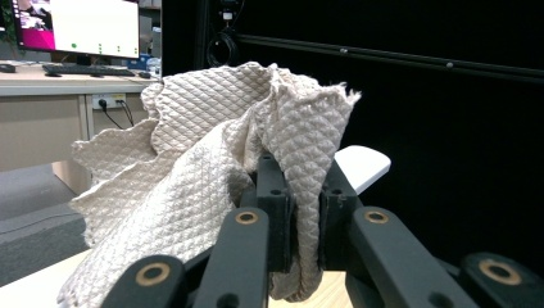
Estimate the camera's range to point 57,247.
That's 132.5 centimetres.

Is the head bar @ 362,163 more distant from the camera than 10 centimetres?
yes

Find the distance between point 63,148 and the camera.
144.0 centimetres from the camera.

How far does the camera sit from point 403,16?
Somewhere near 97.1 centimetres.

